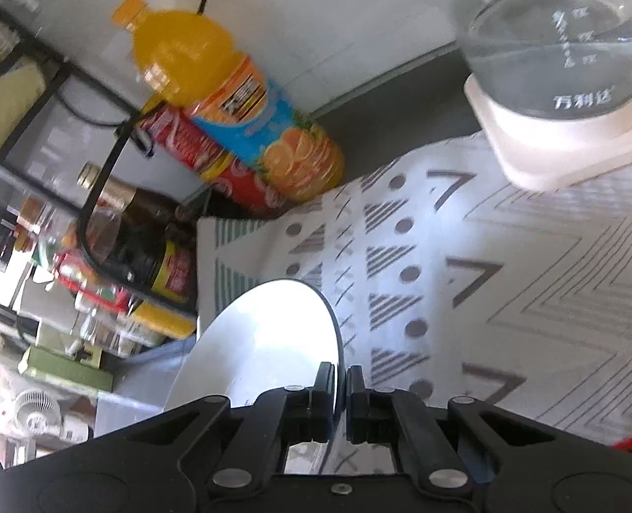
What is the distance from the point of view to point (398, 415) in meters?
0.08

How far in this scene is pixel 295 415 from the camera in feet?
0.31

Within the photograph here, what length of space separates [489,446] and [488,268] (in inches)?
7.71

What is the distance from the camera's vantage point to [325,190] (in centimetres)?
37.8

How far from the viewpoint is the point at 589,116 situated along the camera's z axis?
17.5cm

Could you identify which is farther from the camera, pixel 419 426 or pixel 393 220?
pixel 393 220

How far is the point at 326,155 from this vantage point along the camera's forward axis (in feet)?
1.19

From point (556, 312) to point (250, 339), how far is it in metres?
0.19

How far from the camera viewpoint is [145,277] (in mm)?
333

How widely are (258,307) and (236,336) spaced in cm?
2.4

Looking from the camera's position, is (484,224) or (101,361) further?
(101,361)

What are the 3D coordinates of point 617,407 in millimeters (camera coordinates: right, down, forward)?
(167, 81, 139)

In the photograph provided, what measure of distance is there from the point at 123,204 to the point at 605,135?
452 mm

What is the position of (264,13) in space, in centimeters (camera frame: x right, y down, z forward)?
(-5.3, -23.6, 29.6)

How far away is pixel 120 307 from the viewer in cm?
34.6

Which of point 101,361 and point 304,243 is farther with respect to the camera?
point 101,361

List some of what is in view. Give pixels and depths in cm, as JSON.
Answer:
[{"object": "white plate", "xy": [267, 344], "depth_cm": 19.9}, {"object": "cloth", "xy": [553, 303], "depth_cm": 19.3}, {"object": "orange juice bottle", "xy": [232, 101], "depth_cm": 28.9}, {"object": "red cola bottle", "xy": [203, 155], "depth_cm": 37.0}]

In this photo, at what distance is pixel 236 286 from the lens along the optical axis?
0.39 m
